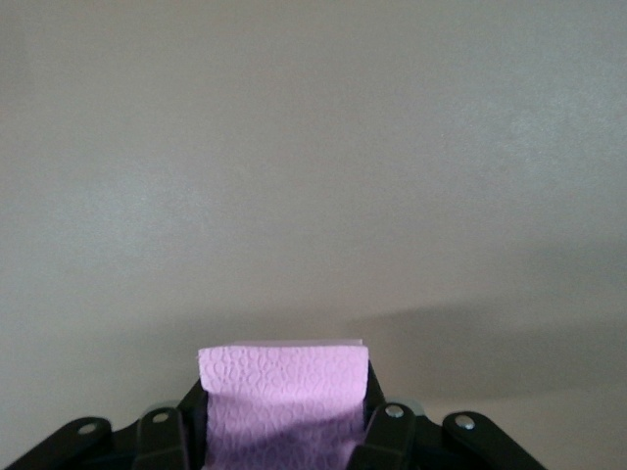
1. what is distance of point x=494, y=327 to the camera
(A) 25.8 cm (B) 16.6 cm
(A) 25.8 cm
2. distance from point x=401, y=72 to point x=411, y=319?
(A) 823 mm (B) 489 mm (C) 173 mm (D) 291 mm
(C) 173 mm
